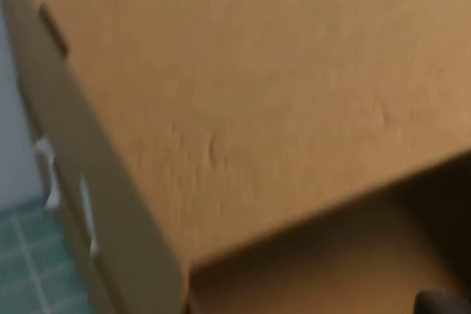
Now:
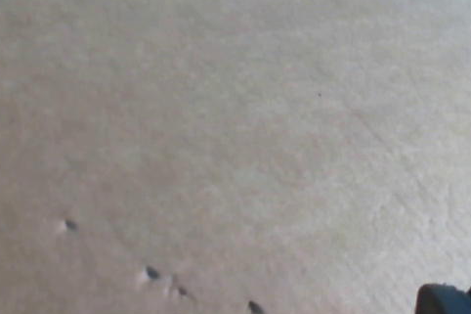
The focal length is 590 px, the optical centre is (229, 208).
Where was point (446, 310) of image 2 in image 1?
on the gripper
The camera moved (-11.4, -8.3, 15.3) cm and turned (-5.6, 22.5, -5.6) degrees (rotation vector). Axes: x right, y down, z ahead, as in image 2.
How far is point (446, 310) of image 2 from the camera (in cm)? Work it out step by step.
Match in image 1: it moves with the camera, so can't triangulate
Depth by eye ~ 10.3 cm
